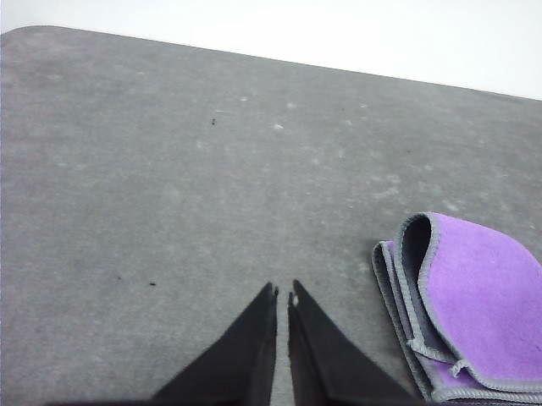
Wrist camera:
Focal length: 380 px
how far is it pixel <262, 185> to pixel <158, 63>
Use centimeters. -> 33.4 cm
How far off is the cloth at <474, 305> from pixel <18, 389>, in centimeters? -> 26.9 cm
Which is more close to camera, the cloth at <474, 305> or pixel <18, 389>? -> Pixel <18, 389>
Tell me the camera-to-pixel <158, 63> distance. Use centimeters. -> 58.2 cm
